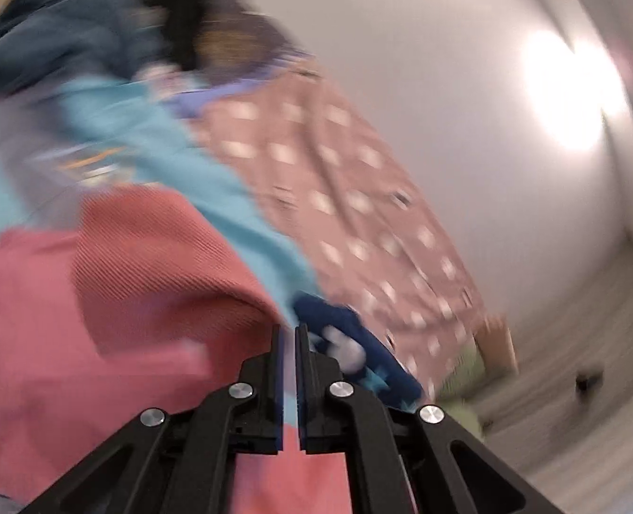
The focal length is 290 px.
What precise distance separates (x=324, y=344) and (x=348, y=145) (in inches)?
28.82

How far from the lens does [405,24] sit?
0.91 m

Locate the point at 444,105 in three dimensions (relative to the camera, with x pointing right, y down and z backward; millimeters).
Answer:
(561, -642, -1037)

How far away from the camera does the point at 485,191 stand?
45.79 inches

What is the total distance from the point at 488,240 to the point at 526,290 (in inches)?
19.03

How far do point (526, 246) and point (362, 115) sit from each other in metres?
1.08

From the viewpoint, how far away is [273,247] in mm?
571

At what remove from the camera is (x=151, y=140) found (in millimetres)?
439

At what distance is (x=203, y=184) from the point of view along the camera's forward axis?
48.9 cm

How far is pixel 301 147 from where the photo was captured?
0.90 metres

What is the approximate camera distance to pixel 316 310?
0.56 m

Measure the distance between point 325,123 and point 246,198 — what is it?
0.52 m

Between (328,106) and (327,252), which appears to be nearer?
(327,252)

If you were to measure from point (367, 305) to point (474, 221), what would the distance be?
0.75m

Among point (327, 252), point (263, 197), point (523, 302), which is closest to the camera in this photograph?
point (263, 197)

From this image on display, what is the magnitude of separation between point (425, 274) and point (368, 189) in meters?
0.42

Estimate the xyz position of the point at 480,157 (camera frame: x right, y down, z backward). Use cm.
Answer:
(75.3, -44.7, -110.8)

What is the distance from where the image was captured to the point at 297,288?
23.84 inches

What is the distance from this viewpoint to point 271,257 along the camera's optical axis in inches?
22.44

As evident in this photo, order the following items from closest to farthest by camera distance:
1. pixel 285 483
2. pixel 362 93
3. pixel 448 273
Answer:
pixel 285 483
pixel 362 93
pixel 448 273

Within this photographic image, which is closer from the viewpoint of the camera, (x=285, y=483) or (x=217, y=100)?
(x=285, y=483)

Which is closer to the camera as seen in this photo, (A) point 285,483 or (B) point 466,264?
(A) point 285,483

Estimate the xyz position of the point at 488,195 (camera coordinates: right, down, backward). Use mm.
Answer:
(811, -287, -1168)
